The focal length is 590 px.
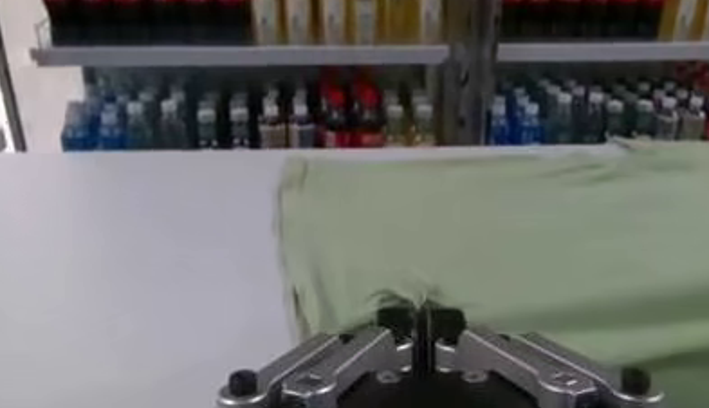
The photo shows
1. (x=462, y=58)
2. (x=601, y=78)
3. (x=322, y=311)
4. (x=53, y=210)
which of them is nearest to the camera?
(x=322, y=311)

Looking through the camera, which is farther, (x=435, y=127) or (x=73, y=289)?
(x=435, y=127)

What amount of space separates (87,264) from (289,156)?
0.20 metres

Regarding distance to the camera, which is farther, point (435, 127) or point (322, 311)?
point (435, 127)

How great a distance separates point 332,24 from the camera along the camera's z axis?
4.124ft

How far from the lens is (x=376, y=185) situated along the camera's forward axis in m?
0.48

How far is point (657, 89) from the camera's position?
149.4cm

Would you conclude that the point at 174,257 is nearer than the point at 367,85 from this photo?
Yes

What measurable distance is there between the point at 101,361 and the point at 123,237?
0.400 feet

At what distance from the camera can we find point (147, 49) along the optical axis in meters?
1.19

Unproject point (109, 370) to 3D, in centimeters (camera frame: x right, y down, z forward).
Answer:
(-12.0, 8.2, 30.3)

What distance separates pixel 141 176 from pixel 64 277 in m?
0.14

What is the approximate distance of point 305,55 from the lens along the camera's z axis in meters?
1.25

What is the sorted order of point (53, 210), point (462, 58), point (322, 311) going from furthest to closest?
point (462, 58)
point (53, 210)
point (322, 311)

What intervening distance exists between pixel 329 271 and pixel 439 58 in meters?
1.00

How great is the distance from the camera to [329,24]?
1256 mm

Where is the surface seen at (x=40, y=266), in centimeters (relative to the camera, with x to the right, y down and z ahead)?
(-19.5, 3.8, 38.2)

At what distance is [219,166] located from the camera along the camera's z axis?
1.689ft

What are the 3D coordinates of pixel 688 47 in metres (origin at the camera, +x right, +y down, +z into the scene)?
(0.778, -0.362, 1.311)

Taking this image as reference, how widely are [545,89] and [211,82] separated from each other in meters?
0.83

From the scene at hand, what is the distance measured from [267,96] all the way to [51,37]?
0.46 meters

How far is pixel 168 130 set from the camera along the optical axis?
130.1cm

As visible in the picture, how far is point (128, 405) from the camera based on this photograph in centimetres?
28.4
